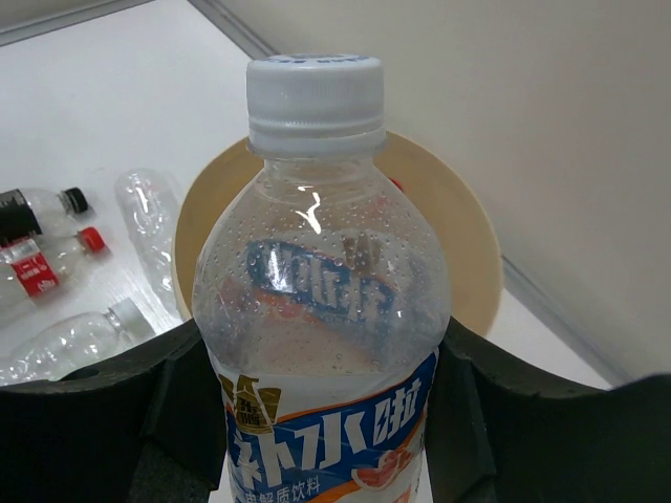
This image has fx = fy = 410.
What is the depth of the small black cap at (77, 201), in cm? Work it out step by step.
Real span ≈ 3.2 cm
Edges: (71, 188), (83, 212)
Span in the image = √((83 − 71)² + (212 − 188)²) = 27 px
Distance from the camera = focal length × real span / span in the image = 410 × 3.2 / 27 = 48.6 cm
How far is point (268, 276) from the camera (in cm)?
7.9
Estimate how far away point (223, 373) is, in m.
0.077
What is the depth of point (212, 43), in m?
0.731
